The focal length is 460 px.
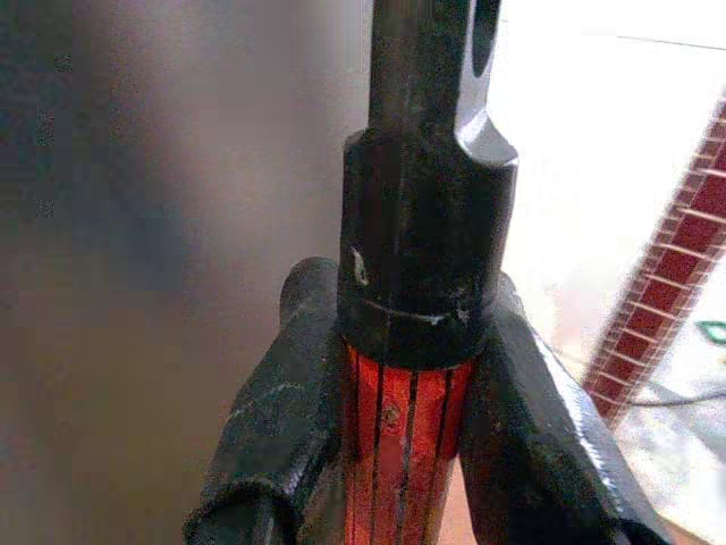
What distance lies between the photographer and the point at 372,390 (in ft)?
0.23

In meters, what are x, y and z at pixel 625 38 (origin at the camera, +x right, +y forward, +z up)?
(0.262, 0.465, 0.234)

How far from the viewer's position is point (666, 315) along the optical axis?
0.58 metres

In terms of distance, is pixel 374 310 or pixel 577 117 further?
pixel 577 117

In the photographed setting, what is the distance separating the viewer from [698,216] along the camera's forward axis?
19.58 inches

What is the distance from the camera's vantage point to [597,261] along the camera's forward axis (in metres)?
0.61

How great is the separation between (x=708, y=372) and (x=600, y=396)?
47.0cm

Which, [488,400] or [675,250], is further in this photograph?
[675,250]

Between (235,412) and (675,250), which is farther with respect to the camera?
(675,250)

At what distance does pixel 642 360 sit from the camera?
0.63m

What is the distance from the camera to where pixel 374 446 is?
0.08 metres

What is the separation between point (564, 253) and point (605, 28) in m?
0.28

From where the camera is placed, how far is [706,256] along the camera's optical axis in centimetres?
51.2

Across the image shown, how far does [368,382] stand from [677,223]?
57.1 cm

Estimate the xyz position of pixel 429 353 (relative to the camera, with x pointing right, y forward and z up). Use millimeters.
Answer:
(9, 65, -12)

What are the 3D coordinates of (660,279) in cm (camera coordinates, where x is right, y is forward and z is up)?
(35.7, 55.8, -1.2)

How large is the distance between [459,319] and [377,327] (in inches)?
0.45

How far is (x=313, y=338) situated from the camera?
0.228 ft

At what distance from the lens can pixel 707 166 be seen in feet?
1.55

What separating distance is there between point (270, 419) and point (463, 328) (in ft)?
0.09
